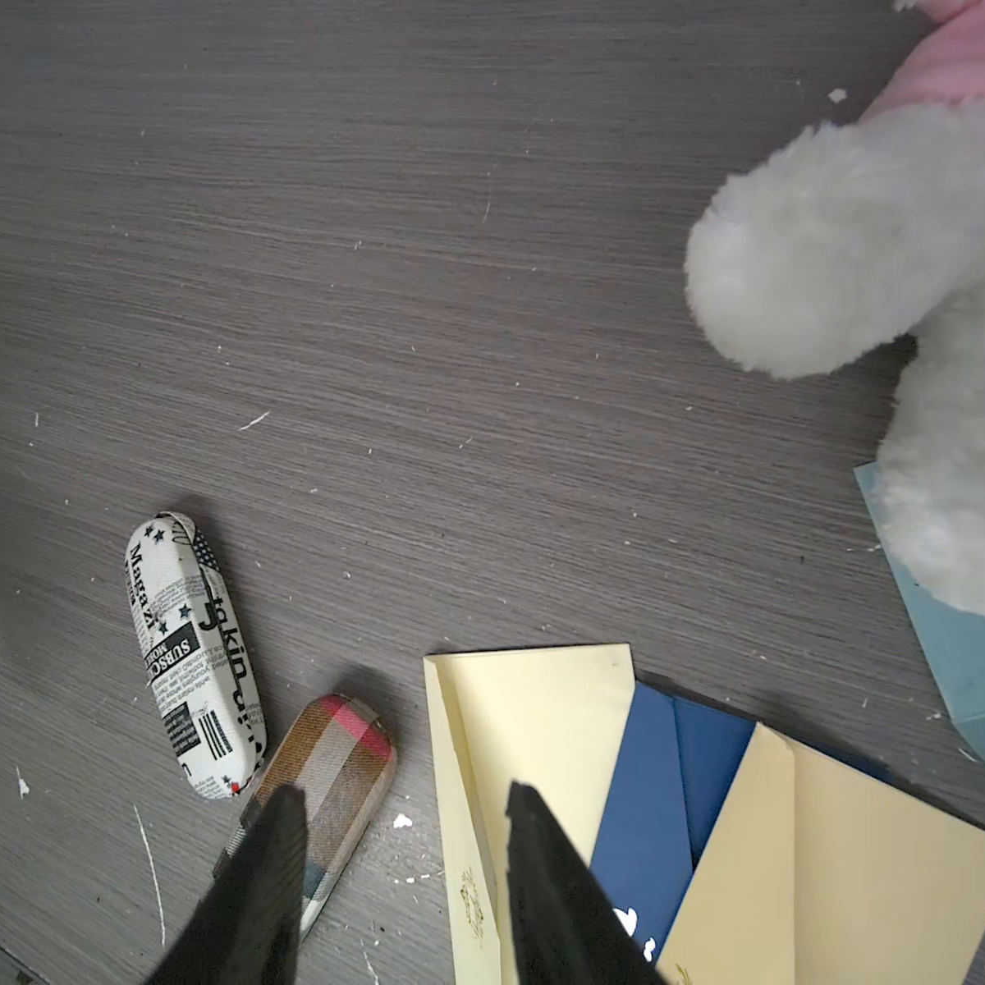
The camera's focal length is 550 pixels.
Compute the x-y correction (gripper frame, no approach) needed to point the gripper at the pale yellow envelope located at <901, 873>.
Right by 0.209 m; down by 0.154 m
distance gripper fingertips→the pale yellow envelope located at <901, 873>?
Approx. 0.273 m
